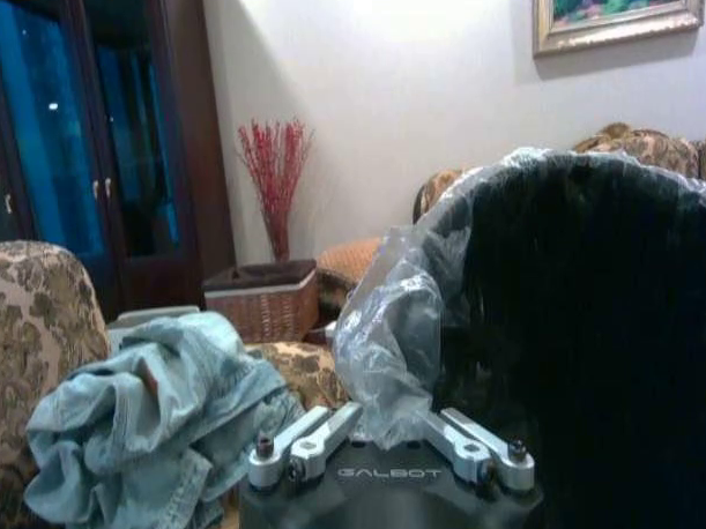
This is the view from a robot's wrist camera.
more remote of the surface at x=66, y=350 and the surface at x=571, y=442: surface at x=66, y=350
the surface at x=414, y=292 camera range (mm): 155
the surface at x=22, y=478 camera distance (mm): 694
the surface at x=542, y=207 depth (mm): 205
